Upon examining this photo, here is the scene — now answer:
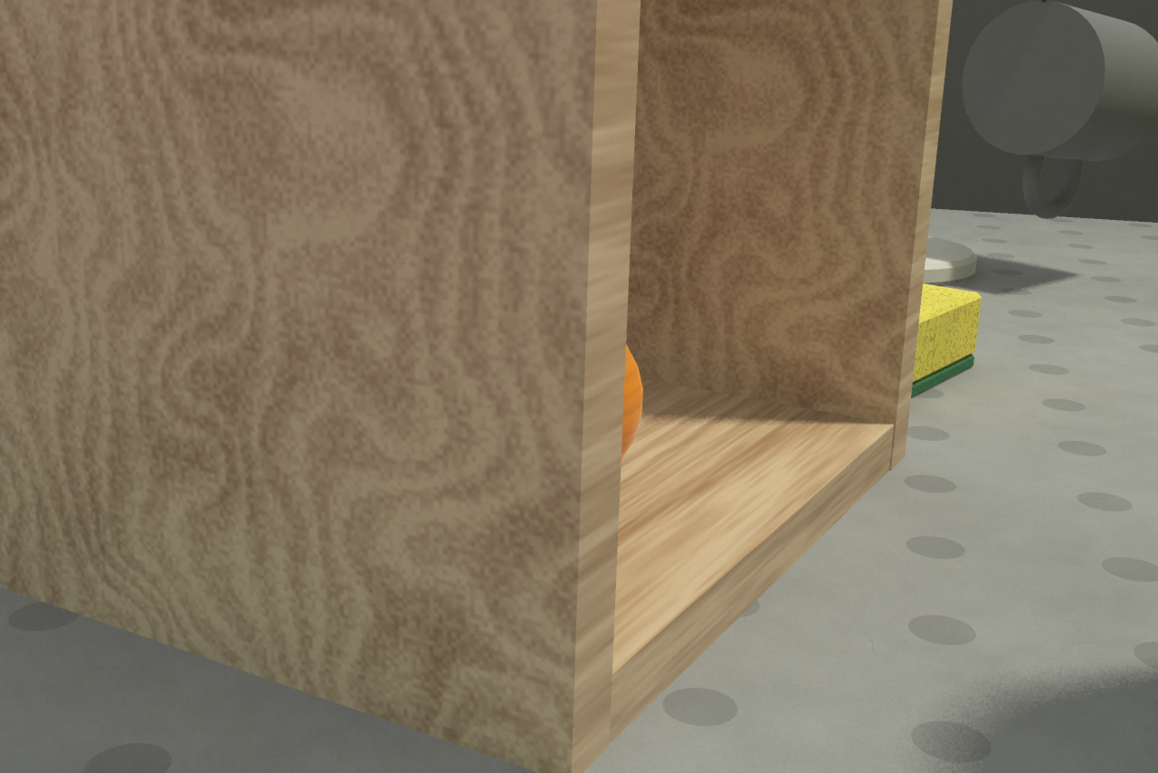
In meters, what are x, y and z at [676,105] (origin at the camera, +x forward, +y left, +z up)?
(0.504, -0.036, 0.105)

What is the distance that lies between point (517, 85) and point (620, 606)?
5.52 inches

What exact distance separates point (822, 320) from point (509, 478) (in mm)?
240

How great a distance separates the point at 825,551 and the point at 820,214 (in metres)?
0.131

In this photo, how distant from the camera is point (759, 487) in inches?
16.74

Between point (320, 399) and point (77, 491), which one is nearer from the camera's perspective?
point (320, 399)

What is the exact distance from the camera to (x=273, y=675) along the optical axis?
0.334 metres

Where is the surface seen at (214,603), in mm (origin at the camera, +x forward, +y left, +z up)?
(338, 91, -54)

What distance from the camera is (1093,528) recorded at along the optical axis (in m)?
0.449

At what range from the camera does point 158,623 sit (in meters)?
0.351

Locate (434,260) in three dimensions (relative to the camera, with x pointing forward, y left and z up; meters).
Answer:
(0.280, 0.030, 0.026)

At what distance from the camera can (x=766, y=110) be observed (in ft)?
1.599

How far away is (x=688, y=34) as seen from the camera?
1.625ft

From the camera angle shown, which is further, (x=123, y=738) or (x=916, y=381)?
(x=916, y=381)

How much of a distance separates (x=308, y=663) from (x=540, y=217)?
0.429 feet

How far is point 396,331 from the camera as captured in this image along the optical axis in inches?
11.41

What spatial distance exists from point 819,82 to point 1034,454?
16.7 cm

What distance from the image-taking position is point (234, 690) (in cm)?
33.0

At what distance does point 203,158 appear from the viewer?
12.02 inches

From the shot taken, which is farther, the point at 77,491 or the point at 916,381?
the point at 916,381

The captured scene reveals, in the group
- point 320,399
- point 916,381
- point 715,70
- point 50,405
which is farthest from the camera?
point 916,381

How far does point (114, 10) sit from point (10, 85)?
0.138ft

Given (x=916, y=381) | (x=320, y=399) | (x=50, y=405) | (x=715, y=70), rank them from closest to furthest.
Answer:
(x=320, y=399) < (x=50, y=405) < (x=715, y=70) < (x=916, y=381)
